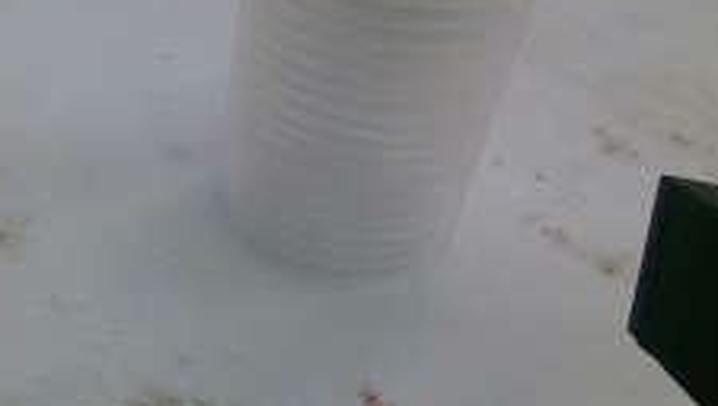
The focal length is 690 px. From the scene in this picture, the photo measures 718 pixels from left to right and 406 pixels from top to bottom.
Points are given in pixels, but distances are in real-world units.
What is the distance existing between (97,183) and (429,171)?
0.10m

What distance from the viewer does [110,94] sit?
0.768 ft

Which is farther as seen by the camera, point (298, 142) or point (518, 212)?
point (518, 212)

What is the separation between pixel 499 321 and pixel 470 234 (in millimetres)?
35

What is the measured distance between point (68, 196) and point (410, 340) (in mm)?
101

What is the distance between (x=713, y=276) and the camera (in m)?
0.09

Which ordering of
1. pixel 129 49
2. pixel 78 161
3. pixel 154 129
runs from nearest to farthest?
pixel 78 161, pixel 154 129, pixel 129 49

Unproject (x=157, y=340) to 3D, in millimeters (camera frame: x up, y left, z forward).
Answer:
(-31, 45, 152)

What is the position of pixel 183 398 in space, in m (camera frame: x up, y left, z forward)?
(-0.041, 0.037, 0.141)

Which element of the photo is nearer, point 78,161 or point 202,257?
point 202,257

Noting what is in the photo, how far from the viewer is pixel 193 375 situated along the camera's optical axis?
5.74 inches

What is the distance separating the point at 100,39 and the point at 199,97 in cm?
6.1

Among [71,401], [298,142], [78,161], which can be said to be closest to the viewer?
[71,401]

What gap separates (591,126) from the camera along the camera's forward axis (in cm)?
28.2

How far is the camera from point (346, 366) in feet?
0.52

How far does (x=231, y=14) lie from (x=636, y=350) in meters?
0.22

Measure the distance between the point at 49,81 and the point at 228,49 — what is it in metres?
0.08

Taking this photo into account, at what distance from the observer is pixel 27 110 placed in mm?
216

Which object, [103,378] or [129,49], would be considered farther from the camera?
[129,49]

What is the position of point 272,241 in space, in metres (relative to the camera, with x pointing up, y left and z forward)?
(-0.010, 0.023, 0.182)

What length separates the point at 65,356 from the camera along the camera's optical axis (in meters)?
0.14

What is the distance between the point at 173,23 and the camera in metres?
0.29

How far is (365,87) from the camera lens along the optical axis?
0.15m
